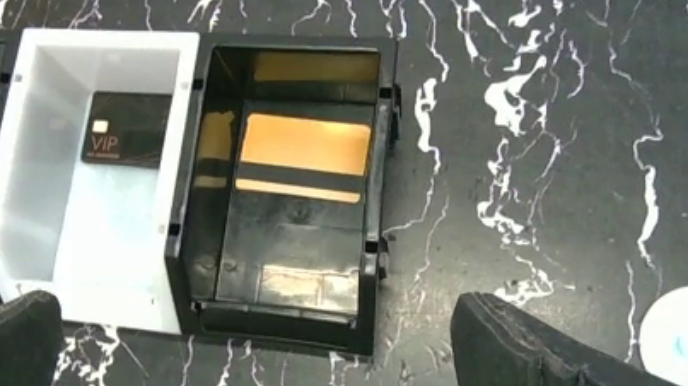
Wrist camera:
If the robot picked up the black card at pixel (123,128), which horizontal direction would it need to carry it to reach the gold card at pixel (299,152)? right
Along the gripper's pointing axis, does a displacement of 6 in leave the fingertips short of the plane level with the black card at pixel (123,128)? yep
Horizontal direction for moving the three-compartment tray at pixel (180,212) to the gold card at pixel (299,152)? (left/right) right
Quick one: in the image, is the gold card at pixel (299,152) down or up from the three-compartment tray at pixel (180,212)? up
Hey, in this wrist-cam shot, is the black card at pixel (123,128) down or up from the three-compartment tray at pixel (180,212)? up
